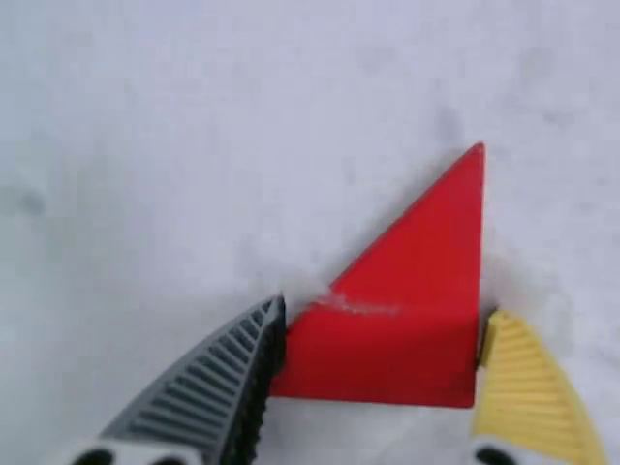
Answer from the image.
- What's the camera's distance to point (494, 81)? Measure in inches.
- From the look of it, point (494, 81) is 4.4 inches from the camera.
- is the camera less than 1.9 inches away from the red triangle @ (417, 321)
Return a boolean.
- false
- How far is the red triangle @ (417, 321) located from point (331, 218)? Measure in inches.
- The distance separating the red triangle @ (417, 321) and point (331, 218) is roughly 1.4 inches.
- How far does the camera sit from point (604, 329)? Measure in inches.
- Point (604, 329) appears at a camera distance of 4.6 inches.
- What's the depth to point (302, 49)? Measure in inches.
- Looking through the camera, point (302, 49) is about 4.5 inches away.
